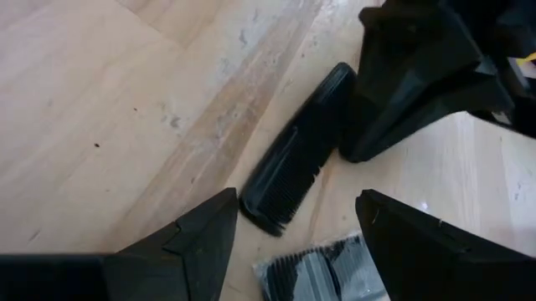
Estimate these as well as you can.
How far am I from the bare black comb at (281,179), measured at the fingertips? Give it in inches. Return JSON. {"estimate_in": 0.8}
